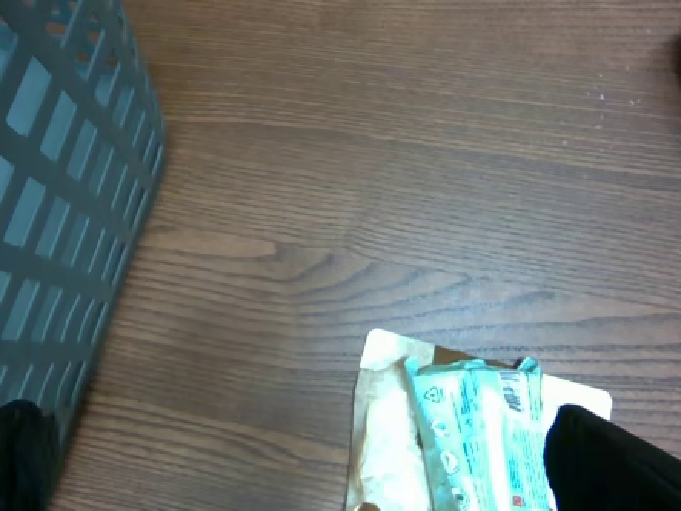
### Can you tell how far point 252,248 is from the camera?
Looks like 34.6cm.

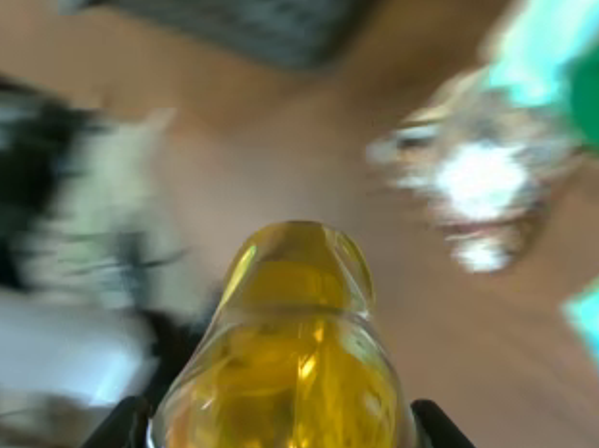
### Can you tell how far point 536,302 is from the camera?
Looks like 42.5cm.

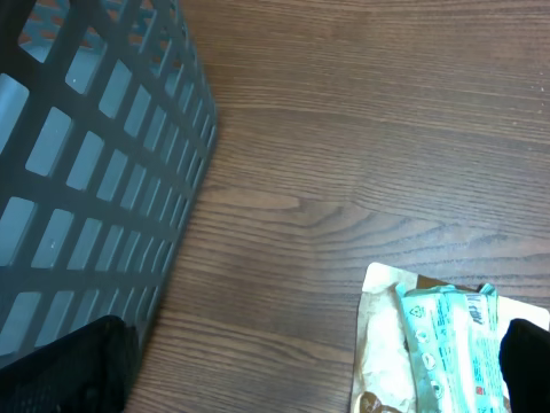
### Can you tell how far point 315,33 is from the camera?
Looks like 38.6cm.

